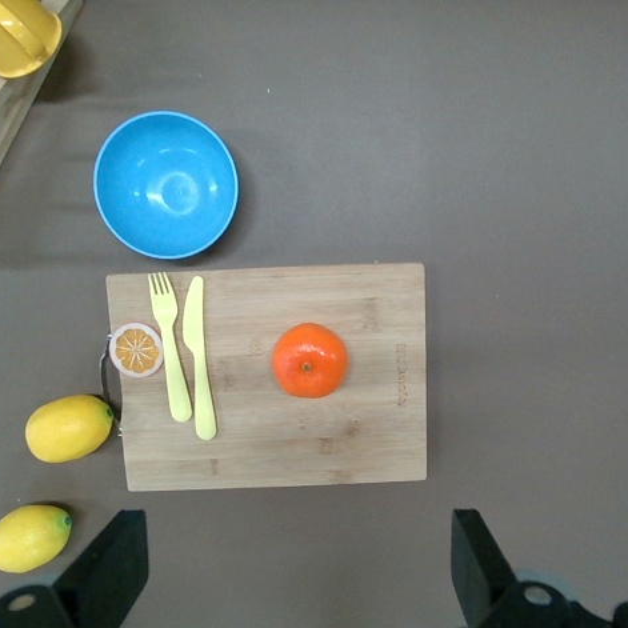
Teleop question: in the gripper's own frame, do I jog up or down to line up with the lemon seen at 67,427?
down
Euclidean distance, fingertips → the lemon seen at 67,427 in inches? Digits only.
17.1
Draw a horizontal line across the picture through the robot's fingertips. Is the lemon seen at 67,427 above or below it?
above
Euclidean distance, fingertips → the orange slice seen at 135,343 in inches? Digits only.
16.7
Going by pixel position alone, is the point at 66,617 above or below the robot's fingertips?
below
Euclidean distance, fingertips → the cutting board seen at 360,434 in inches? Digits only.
15.7
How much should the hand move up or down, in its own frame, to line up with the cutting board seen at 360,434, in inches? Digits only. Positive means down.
3.5
